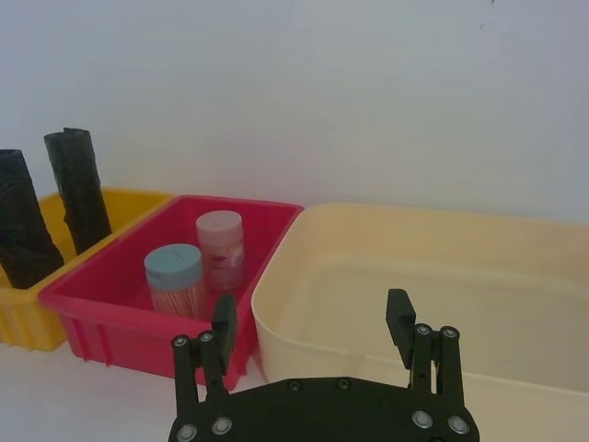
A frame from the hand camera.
The camera depth at the cream tub at (368, 276) is 43.7 cm.
Measured from the camera, the farther of point (386, 356) and point (282, 189) is point (282, 189).
Of point (120, 139) and point (501, 320), the one farther from the camera is point (120, 139).
From point (574, 380) to the cream tub at (368, 276) it is 21.3 cm.
Checking point (450, 40) against point (147, 107), the one with less depth is point (450, 40).
